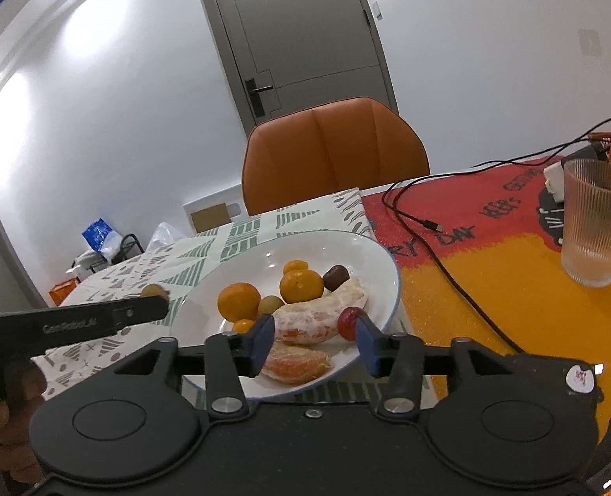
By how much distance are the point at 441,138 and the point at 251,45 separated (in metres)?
1.12

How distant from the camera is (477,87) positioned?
0.70 metres

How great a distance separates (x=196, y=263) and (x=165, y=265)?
0.280ft

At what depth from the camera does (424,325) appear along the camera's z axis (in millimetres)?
221

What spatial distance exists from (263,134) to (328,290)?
572 millimetres

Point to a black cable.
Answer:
(431,224)

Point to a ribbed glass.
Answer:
[591, 222]

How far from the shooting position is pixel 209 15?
1.22m

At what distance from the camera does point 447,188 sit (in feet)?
1.42

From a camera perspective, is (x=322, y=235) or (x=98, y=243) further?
(x=98, y=243)

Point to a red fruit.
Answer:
(349, 322)

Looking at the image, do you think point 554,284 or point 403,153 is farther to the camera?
point 403,153

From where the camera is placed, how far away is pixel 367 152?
73.0 centimetres

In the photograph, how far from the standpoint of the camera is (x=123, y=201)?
5.636ft

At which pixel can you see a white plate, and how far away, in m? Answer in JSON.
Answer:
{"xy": [380, 255], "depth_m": 0.255}

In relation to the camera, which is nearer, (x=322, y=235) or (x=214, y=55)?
(x=322, y=235)

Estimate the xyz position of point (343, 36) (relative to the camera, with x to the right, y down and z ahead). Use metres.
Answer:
(0.205, -1.183, 1.317)

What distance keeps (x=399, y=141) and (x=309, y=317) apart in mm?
609

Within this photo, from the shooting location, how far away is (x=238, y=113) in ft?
4.98

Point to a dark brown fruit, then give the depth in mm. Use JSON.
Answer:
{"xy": [336, 276], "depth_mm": 261}

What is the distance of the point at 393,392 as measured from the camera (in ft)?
0.20

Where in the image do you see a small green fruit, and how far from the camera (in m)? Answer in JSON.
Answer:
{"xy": [271, 305], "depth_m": 0.254}

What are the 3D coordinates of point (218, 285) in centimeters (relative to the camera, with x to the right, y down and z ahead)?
(-9.4, 4.0, 30.4)
